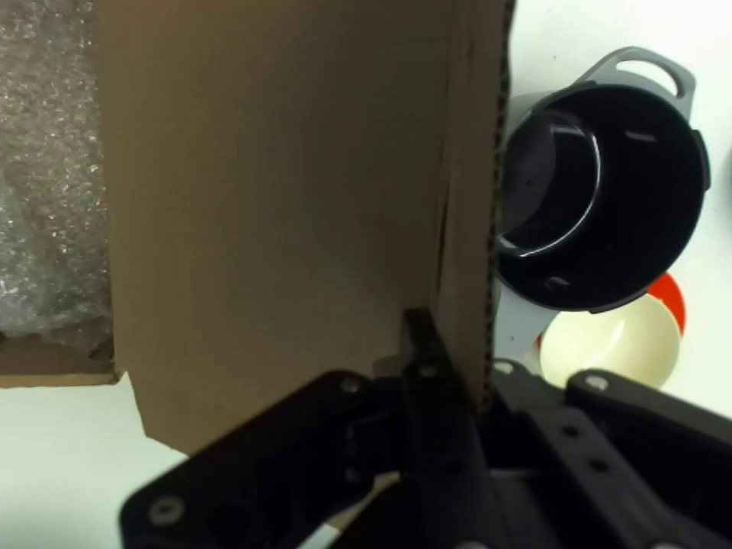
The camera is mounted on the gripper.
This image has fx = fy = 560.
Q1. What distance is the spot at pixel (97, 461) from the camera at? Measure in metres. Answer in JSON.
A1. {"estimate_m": 0.39}

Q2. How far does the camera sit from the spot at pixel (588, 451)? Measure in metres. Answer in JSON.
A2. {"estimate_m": 0.10}

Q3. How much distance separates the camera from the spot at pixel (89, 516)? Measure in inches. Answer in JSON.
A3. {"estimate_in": 16}

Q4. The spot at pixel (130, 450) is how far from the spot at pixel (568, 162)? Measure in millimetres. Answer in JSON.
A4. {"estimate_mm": 357}

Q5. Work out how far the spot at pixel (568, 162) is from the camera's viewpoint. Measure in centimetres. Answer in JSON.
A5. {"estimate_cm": 36}

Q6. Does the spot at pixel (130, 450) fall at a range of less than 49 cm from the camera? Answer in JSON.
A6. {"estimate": true}

